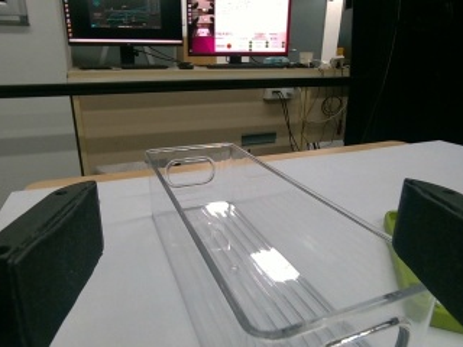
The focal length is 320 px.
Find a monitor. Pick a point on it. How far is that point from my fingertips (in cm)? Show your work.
Where the fingertips would meet: at (240, 193), depth ≈ 11.4 cm
Monitor: at (236, 28), depth ≈ 179.4 cm
Ahead = object depth - fingertip depth = 179.4 - 11.4 = 168.0 cm
Right of the fingertips ≈ 12.1 cm
Down from the fingertips ≈ -83.8 cm
Straight-line distance = sqrt(ahead^2 + right^2 + down^2) = sqrt(168.0^2 + 12.1^2 + (-83.8)^2) = 188.1 cm
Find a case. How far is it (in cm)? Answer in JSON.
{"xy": [281, 263], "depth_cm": 26.8}
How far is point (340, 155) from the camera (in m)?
0.563
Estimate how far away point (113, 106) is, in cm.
139.2
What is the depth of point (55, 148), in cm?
133.4
